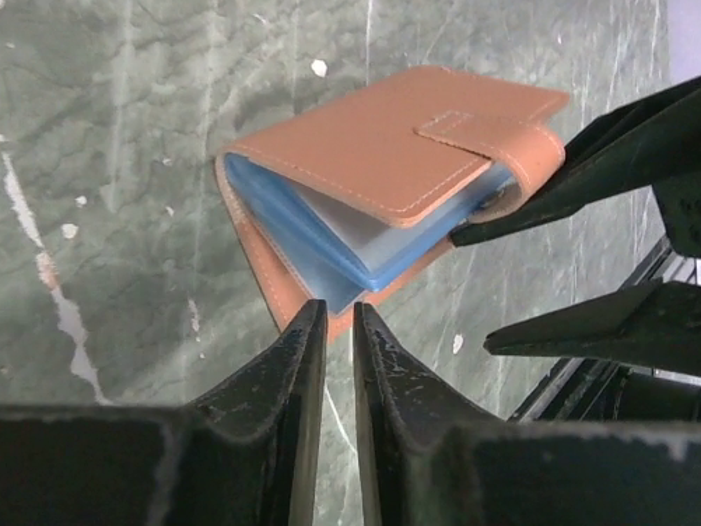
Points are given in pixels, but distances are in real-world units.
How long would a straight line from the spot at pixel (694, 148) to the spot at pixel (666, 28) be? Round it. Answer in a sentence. The segment joining the spot at pixel (694, 148) and the spot at pixel (666, 28) has a length of 19 in.
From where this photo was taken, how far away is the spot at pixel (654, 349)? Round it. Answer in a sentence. Looking through the camera, the spot at pixel (654, 349) is about 7 in away.
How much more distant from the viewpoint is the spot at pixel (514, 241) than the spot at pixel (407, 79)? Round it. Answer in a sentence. Along the optical axis, the spot at pixel (514, 241) is offset behind the spot at pixel (407, 79) by 5 in.
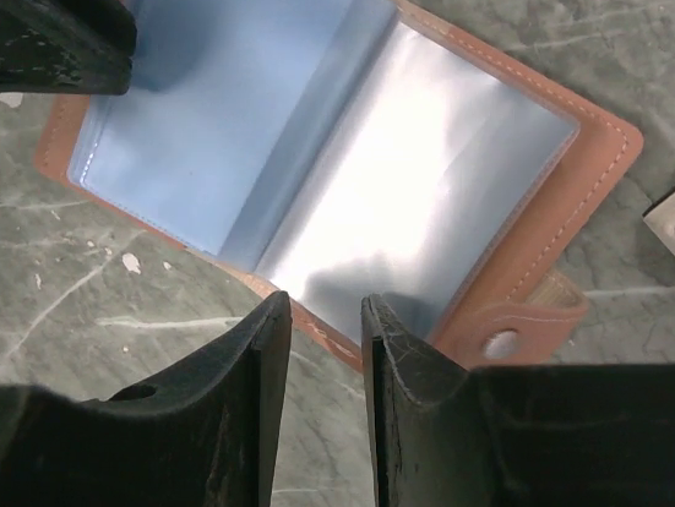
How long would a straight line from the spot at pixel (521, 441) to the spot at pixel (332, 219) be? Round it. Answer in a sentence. The segment joining the spot at pixel (521, 441) and the spot at pixel (332, 219) has a length of 5 in.
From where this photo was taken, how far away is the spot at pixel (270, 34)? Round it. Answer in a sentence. Looking through the camera, the spot at pixel (270, 34) is about 5 in away.
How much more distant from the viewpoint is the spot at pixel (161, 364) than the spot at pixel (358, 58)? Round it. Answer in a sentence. Along the optical axis, the spot at pixel (161, 364) is offset behind the spot at pixel (358, 58) by 2 in.
